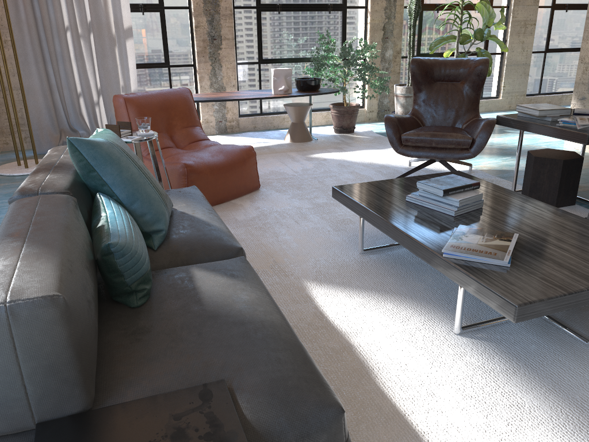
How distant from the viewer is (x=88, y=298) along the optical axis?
1.27 metres

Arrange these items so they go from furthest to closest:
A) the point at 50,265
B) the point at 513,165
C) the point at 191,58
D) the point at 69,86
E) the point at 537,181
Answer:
the point at 191,58 > the point at 69,86 > the point at 513,165 > the point at 537,181 > the point at 50,265

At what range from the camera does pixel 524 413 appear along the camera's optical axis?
1.66 meters

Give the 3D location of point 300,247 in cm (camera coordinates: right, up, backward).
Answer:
(3, -15, -292)

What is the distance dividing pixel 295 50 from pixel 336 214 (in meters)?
3.58

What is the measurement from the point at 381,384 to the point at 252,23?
5235 millimetres

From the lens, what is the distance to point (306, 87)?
5618 millimetres

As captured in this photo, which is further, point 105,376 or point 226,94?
point 226,94

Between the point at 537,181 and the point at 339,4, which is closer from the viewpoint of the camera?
the point at 537,181

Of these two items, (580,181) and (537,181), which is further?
(580,181)

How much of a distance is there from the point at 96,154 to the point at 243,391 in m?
1.14

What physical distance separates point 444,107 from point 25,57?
4.15m

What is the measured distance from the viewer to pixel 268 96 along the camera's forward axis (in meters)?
5.31

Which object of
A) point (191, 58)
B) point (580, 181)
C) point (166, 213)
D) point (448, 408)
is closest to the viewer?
point (448, 408)

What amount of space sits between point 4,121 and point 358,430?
211 inches

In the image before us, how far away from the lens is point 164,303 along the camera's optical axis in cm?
161

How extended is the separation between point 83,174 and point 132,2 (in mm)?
4348

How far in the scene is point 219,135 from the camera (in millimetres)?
6134

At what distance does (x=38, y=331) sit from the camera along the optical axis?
105cm

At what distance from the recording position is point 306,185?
4118 millimetres

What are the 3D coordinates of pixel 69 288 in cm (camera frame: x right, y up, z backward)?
(-51, -15, -116)

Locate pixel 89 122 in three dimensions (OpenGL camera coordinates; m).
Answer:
(-2.23, 1.07, -5.55)

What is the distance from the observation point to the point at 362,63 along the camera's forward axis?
563 cm
